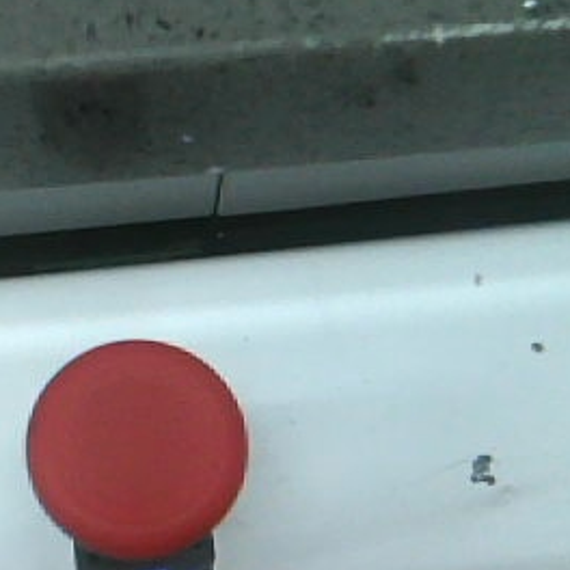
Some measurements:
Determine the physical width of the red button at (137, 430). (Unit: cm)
3.8
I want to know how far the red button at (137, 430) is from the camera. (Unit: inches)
7.2
